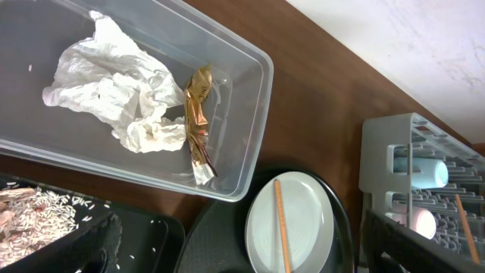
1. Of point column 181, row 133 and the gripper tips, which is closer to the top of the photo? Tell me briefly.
Point column 181, row 133 is closer to the top edge than the gripper tips.
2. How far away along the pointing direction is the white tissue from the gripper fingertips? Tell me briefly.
Estimated 19.3 cm.
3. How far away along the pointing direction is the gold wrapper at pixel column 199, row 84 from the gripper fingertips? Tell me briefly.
Estimated 25.6 cm.
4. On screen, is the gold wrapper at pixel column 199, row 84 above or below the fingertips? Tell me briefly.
In the photo, the gold wrapper at pixel column 199, row 84 is above the fingertips.
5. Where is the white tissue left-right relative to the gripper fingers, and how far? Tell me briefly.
Maybe 14.1 cm to the left.
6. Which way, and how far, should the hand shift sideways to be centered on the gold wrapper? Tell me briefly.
Approximately 5.8 cm to the left.
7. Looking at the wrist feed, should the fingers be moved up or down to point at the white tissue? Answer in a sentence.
The gripper should go up.
